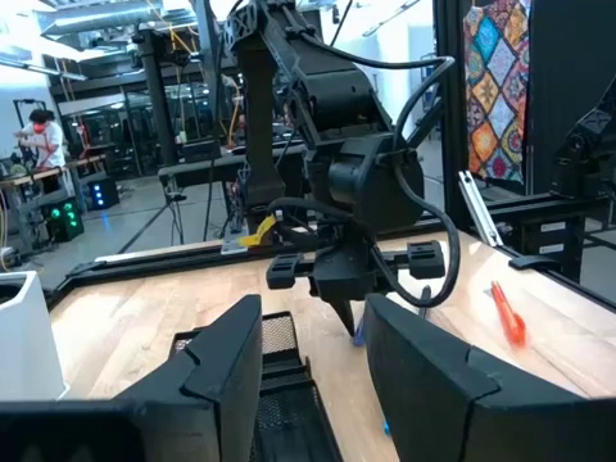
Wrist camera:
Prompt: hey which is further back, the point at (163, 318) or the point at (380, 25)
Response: the point at (380, 25)

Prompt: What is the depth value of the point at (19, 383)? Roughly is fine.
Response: 32 cm

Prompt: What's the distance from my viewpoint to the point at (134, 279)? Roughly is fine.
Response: 73 cm

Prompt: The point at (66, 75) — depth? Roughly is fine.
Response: 445 cm

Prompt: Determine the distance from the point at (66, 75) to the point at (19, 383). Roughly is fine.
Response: 518 cm

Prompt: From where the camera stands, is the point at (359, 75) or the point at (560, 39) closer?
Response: the point at (359, 75)

